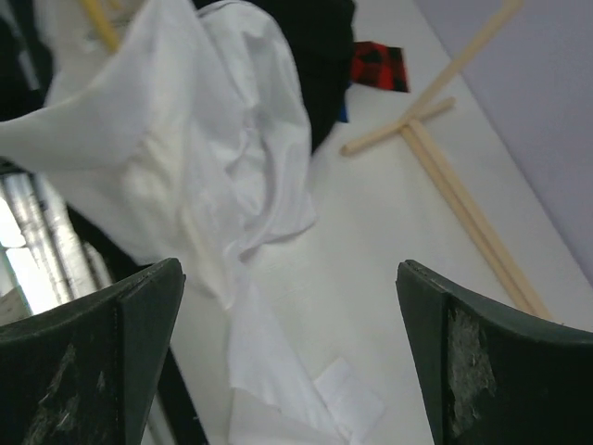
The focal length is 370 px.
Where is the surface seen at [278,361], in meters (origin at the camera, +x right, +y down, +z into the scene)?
(-0.034, 0.188, 0.485)

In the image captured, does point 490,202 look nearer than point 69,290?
No

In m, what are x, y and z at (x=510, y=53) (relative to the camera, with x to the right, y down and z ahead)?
(0.376, -0.304, 0.657)

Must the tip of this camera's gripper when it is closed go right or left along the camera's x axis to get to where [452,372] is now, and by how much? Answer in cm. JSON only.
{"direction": "right", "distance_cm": 4.2}

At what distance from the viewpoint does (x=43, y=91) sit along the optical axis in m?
0.51

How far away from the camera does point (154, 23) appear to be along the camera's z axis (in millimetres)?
195

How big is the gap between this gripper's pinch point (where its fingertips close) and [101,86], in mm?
132

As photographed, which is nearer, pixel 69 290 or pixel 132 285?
pixel 132 285

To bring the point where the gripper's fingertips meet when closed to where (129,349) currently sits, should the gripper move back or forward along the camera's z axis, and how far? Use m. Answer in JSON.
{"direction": "back", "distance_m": 0.048}

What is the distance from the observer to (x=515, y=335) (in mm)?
68

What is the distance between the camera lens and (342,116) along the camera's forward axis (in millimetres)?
635

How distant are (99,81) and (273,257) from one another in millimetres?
374

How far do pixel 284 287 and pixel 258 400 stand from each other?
14.9cm

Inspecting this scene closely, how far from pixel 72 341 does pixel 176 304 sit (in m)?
0.06

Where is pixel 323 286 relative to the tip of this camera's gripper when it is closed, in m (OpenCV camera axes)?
(0.033, 0.081, 0.384)

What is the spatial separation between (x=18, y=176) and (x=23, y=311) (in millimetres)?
176

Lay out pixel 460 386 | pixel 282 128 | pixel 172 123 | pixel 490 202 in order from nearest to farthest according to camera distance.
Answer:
1. pixel 460 386
2. pixel 172 123
3. pixel 282 128
4. pixel 490 202

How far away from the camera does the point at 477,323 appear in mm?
81

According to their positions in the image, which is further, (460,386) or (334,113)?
(334,113)

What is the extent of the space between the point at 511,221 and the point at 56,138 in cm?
70.6

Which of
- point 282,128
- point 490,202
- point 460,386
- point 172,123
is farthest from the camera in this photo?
point 490,202

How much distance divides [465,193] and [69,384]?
637mm

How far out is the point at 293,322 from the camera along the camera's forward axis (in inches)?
19.94

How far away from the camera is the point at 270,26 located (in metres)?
0.49

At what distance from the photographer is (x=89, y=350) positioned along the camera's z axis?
3.26 inches

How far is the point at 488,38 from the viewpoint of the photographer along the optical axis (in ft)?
1.51

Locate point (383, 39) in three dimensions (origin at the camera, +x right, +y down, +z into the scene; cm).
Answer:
(16.0, -36.2, 72.7)
